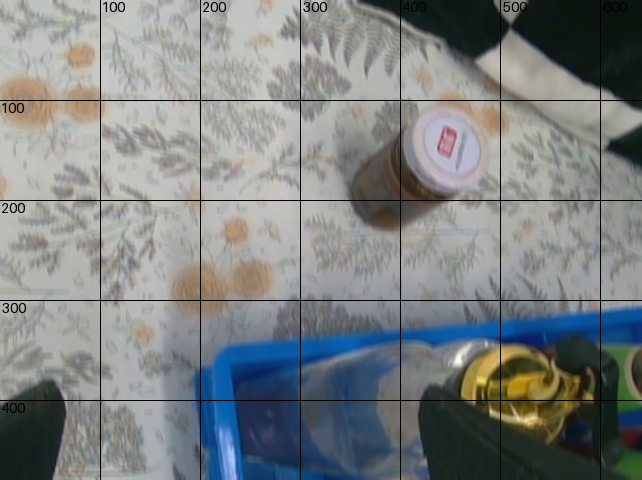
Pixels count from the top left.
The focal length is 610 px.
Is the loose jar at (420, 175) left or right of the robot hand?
Right.
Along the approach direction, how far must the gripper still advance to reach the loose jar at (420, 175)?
25.3 cm.
